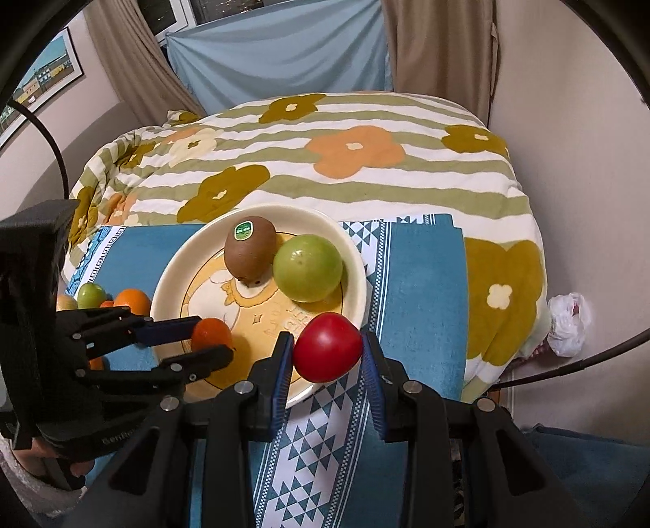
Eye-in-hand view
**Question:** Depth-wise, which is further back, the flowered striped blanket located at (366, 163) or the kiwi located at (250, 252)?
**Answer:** the flowered striped blanket

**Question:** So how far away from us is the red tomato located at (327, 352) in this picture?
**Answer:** 0.105 m

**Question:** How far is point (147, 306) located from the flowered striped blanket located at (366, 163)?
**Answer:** 0.594 m

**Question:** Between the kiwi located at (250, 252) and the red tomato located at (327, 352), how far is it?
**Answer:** 0.134 m

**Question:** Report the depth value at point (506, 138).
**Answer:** 0.723 m

